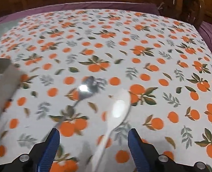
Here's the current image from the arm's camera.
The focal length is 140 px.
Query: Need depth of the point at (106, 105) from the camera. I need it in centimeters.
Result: About 22.5 cm from the camera.
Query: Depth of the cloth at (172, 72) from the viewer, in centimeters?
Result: Estimated at 27.7 cm.
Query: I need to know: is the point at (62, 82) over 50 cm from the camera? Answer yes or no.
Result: no
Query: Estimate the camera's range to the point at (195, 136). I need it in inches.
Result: Roughly 7.1 in.
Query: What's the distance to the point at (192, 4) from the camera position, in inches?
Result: 22.0 in from the camera.
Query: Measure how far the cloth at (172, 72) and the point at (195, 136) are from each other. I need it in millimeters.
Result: They're about 147 mm apart.
